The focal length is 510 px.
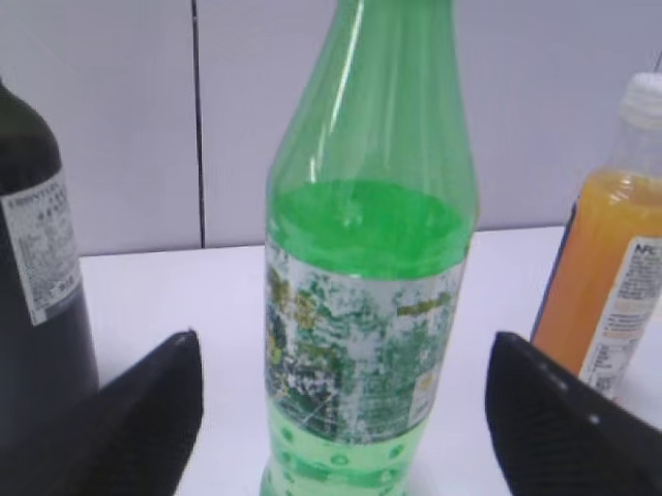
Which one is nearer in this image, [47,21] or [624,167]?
[624,167]

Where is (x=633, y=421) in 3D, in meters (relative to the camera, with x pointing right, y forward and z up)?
(0.047, 0.080, -0.029)

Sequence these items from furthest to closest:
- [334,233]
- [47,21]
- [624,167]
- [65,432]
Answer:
[47,21]
[624,167]
[334,233]
[65,432]

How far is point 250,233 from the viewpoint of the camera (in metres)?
0.42

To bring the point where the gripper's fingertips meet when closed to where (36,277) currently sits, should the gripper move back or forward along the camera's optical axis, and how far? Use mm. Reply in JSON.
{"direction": "forward", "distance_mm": 75}

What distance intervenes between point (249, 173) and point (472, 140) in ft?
0.61

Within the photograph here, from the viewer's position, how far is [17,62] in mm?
318

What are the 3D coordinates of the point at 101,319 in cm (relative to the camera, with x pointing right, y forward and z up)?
(-14.5, 31.8, -5.4)

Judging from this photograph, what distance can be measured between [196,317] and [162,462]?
9.49 inches

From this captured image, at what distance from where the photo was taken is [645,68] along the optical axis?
1.458 ft

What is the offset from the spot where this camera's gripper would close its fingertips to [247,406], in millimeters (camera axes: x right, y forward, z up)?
(-48, 150, -60)

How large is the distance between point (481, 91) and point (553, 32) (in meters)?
0.07

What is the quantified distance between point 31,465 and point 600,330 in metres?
0.26

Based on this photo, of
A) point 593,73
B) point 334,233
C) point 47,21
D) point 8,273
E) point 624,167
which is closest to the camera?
point 334,233

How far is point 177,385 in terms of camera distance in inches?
4.02

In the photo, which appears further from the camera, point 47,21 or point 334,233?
point 47,21

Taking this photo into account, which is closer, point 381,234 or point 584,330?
point 381,234

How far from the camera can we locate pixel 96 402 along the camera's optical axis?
8.6 cm

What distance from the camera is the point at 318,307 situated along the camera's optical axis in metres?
0.14

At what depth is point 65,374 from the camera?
0.22 meters

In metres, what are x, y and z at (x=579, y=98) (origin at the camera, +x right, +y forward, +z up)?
(0.211, 0.441, 0.116)

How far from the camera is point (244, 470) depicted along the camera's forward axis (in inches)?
9.35

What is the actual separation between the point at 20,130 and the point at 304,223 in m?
0.11

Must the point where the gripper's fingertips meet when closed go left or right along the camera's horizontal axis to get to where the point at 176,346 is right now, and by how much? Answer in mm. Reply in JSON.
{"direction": "left", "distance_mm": 35}

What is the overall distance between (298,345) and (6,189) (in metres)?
0.11

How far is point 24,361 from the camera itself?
200 millimetres

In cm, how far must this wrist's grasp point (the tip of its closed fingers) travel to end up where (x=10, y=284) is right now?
13.8
